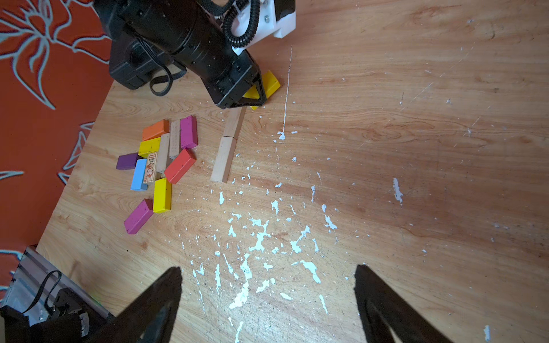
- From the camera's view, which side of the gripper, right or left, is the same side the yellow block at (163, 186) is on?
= left
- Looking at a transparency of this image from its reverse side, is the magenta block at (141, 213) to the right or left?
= right
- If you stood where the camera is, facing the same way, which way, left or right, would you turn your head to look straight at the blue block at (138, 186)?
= left
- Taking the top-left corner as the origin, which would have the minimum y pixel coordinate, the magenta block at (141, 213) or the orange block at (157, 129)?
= the orange block
